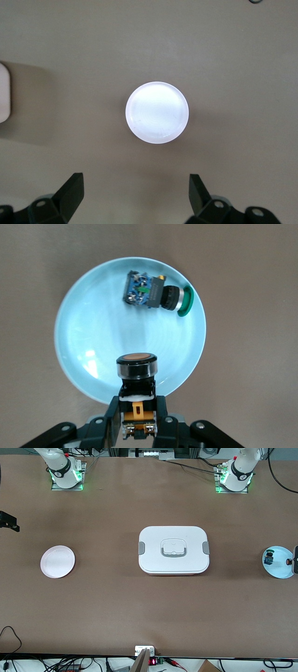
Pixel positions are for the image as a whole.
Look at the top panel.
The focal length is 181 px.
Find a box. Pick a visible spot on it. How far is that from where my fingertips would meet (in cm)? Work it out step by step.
Where the fingertips would meet: at (138, 178), depth ≈ 16.4 cm
Box: at (4, 98), depth ≈ 54.5 cm
Ahead = object depth - fingertip depth = 54.5 - 16.4 = 38.1 cm
Right of the fingertips ≈ -43.4 cm
Down from the fingertips ≈ -10.2 cm
Straight-line distance = sqrt(ahead^2 + right^2 + down^2) = sqrt(38.1^2 + (-43.4)^2 + (-10.2)^2) = 58.6 cm
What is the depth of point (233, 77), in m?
0.510
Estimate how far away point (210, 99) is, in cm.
52.7
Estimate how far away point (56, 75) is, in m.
0.556
